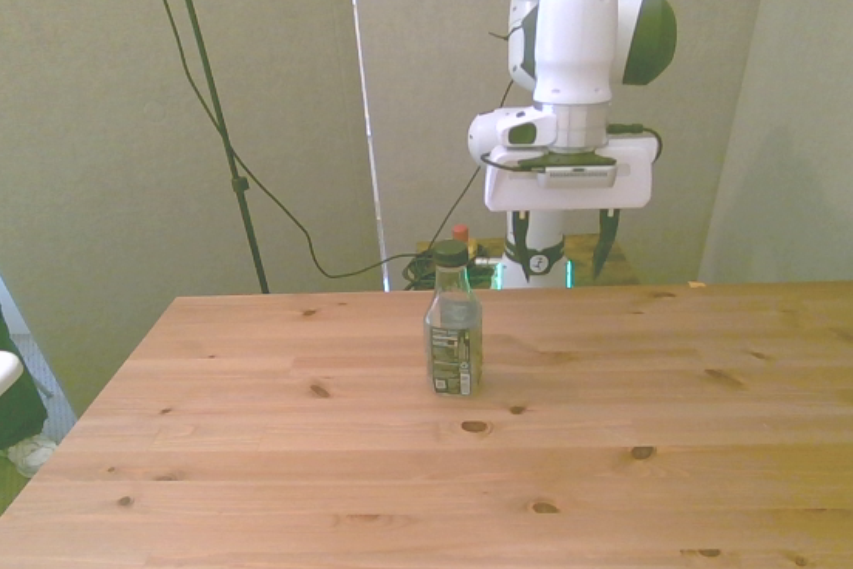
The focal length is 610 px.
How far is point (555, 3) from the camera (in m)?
0.611
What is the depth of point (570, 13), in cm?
60.6
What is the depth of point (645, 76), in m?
0.716
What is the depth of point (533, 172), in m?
0.707
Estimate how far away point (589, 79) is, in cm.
63.6
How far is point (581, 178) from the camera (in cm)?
70.6
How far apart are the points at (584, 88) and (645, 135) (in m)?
0.104
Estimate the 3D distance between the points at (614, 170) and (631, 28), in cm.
15.6
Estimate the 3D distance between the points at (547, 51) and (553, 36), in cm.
1.6
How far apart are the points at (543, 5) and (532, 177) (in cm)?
17.5
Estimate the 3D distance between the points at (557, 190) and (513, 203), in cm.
5.2
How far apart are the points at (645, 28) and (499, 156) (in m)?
0.215
